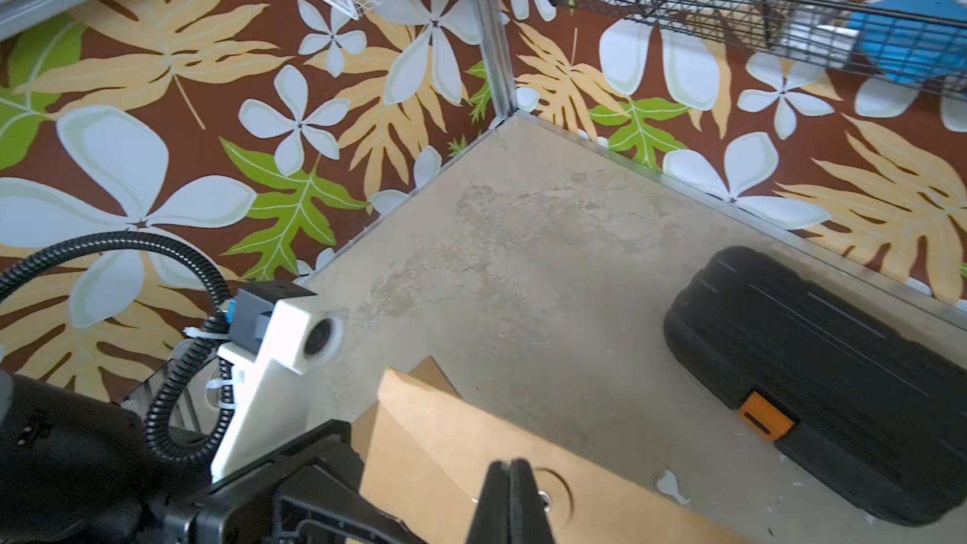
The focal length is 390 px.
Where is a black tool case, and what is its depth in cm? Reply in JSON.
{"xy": [899, 427], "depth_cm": 32.4}
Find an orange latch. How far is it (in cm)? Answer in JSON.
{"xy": [761, 415], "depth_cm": 36.7}
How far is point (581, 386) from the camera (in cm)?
46.2
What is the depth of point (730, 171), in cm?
55.3
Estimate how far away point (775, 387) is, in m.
0.358
